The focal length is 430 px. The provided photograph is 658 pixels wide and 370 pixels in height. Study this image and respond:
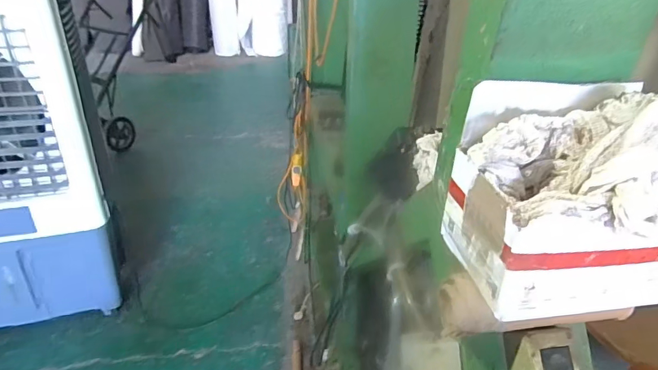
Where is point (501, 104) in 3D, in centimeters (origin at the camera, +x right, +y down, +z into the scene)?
(12.6, -5.9, 30.4)

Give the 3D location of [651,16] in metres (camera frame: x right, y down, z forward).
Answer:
(0.227, -0.119, 0.289)

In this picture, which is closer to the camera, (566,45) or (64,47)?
(566,45)

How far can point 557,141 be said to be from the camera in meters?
0.286

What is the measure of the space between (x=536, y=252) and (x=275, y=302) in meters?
2.143

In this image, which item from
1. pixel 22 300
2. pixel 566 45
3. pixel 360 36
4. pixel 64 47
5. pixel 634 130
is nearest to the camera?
pixel 634 130

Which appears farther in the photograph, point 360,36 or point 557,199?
point 360,36

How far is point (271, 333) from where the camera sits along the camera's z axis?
2.176 metres

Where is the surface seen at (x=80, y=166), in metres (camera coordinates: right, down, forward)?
(-0.921, -0.068, 1.687)

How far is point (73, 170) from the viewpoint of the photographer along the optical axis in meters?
1.671

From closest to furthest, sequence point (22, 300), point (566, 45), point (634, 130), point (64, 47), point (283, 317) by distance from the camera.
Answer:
1. point (634, 130)
2. point (566, 45)
3. point (64, 47)
4. point (22, 300)
5. point (283, 317)

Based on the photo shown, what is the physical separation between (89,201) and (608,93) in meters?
1.834

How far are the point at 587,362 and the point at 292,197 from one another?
1825 mm

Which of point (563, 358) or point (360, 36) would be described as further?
point (360, 36)

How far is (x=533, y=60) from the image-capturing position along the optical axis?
0.294 meters

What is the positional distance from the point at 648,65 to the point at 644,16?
11.2 cm

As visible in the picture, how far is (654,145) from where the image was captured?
0.773 ft

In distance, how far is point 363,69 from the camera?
78.1 cm

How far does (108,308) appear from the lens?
2.013 meters

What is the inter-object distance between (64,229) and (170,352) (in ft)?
2.227

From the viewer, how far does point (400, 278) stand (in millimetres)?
468

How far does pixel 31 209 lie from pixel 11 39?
0.605 meters

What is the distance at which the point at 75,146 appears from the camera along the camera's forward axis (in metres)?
1.629
